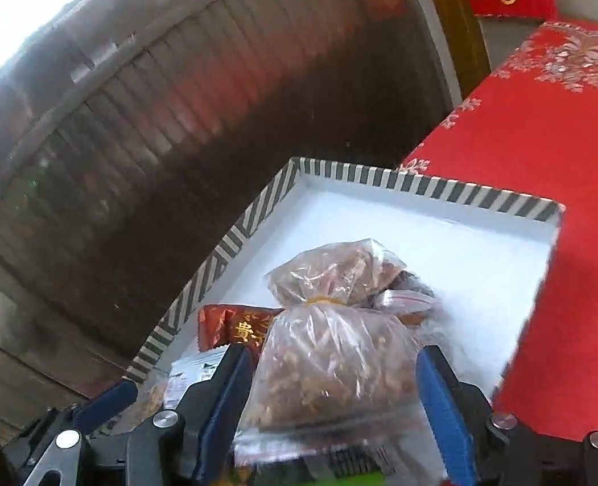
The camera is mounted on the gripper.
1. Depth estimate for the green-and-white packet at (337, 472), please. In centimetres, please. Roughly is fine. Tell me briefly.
Its depth is about 13 cm.
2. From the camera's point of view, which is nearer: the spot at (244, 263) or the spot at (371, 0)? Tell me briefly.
I'd say the spot at (244, 263).
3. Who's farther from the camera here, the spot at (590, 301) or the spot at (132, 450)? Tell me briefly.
Looks like the spot at (590, 301).
